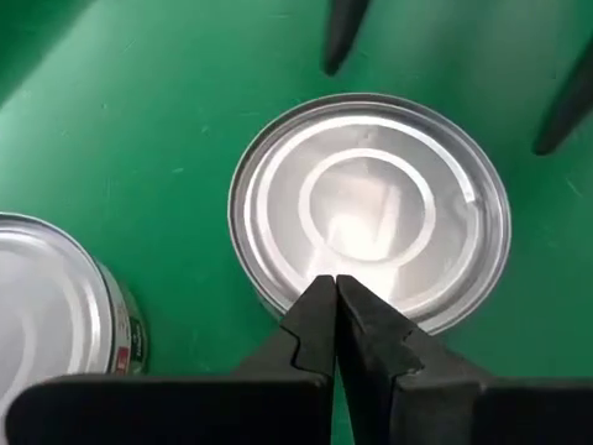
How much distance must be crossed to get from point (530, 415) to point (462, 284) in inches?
2.84

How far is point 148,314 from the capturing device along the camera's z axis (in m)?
0.137

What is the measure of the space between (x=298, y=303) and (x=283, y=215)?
0.036 metres

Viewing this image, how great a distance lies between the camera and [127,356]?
0.114 metres

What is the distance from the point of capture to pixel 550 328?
13.3 cm

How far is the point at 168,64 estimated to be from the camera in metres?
0.186

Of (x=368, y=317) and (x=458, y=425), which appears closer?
(x=458, y=425)

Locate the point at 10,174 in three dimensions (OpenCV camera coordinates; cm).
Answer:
(-11.5, -1.9, 16.2)

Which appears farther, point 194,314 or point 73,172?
point 73,172

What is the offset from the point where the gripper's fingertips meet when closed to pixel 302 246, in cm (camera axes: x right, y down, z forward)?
(-1.0, -1.3, 0.2)

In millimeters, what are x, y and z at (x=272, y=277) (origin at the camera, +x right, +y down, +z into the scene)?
(-6, 15, 109)

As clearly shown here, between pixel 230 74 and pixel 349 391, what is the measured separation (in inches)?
5.80

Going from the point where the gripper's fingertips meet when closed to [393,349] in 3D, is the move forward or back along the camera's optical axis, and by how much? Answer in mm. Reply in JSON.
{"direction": "back", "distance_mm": 44}

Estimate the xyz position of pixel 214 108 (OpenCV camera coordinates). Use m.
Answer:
(-0.036, -0.050, 0.175)

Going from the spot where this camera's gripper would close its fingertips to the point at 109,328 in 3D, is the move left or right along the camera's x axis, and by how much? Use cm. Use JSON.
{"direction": "left", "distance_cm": 6.2}

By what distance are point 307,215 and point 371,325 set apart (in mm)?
48

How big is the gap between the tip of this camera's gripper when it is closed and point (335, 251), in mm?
12

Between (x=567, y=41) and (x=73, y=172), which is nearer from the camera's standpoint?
(x=73, y=172)

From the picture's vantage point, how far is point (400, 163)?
0.117 meters

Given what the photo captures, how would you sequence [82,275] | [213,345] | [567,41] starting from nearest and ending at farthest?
[82,275], [213,345], [567,41]

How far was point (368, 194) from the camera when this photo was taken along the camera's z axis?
0.116 metres

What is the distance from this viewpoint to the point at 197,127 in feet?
0.559

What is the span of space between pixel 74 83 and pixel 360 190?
146 mm

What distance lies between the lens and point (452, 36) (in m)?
0.192

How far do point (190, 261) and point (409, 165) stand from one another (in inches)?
3.25

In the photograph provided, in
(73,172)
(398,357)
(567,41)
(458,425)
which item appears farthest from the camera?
(567,41)

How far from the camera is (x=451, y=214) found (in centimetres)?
11.0
